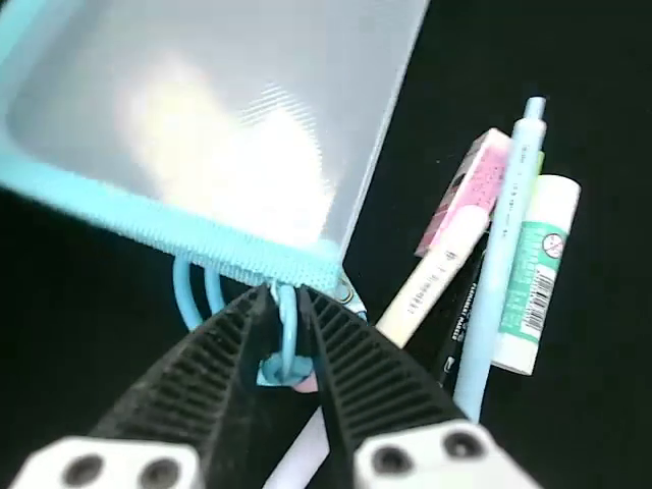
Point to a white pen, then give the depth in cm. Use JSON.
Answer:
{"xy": [433, 280], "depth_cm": 17.4}

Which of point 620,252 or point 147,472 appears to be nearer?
point 147,472

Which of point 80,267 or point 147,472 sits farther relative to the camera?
point 80,267

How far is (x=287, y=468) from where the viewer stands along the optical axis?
164 mm

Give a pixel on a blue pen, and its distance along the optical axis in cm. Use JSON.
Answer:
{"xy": [499, 256], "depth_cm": 17.4}

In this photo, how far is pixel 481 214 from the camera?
18.0 centimetres

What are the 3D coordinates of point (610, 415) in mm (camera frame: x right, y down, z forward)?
(126, 75, 200)

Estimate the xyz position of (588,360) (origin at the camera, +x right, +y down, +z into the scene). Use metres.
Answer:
(0.117, 0.052, 0.201)

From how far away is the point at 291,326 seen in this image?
0.423 ft

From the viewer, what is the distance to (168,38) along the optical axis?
18.9 centimetres

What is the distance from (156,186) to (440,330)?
0.126 metres

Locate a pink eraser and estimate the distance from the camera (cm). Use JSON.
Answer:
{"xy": [464, 195], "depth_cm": 18.6}

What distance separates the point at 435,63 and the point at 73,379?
19.4cm

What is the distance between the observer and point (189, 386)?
93 mm

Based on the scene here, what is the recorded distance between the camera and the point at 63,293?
168 millimetres

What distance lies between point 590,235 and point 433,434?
170 mm

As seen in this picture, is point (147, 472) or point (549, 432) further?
point (549, 432)

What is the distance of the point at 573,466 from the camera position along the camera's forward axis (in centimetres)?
19.3

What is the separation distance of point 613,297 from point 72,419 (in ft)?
0.740

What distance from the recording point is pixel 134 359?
0.169 meters
